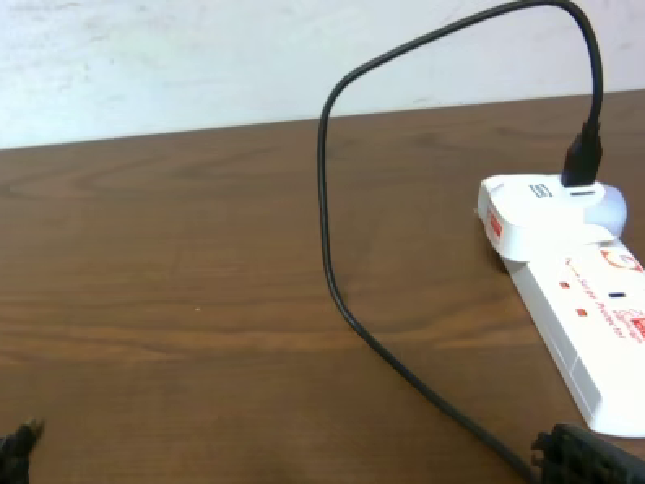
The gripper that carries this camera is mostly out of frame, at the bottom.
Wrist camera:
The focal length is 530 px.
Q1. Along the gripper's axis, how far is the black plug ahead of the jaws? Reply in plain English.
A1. 8.7 inches along the approach axis.

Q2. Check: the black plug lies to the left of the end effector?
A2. No.

